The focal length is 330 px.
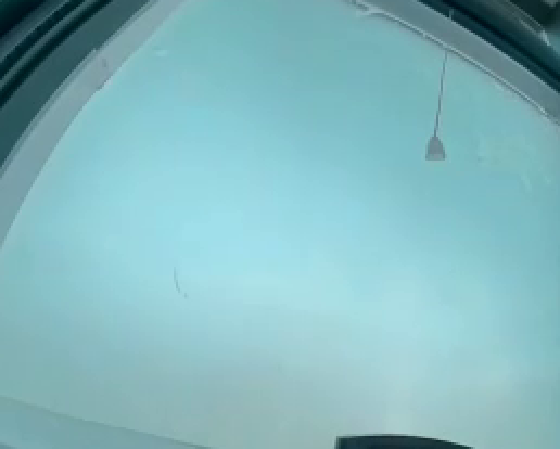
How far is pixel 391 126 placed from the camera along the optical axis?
1.401ft

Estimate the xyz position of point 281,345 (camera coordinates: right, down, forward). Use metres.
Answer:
(-0.003, 0.098, 0.269)

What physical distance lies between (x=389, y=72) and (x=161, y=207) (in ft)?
1.22

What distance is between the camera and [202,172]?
350 millimetres

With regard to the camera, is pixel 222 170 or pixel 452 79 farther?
pixel 452 79

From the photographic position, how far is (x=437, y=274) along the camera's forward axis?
1.061ft

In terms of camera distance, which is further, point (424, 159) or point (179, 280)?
point (424, 159)

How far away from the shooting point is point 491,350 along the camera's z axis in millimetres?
283

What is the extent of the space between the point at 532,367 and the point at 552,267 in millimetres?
169

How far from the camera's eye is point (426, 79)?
0.51 meters

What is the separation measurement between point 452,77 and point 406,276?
41.3cm

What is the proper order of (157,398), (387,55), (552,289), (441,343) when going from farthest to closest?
(387,55) > (552,289) > (441,343) > (157,398)

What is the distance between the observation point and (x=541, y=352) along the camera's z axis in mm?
289

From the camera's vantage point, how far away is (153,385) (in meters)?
0.25

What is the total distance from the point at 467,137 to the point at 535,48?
0.27m

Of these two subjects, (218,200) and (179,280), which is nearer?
(179,280)

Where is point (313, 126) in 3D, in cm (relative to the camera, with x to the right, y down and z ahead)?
(3.4, -11.3, 40.2)

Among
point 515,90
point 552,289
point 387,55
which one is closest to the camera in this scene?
point 552,289

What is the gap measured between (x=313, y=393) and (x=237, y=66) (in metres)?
0.39

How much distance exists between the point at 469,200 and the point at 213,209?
30.3 cm

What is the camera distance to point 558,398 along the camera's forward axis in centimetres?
25.8

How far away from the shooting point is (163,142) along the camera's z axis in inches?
14.36

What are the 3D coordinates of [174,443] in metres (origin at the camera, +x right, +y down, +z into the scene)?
(-0.091, 0.153, 0.223)
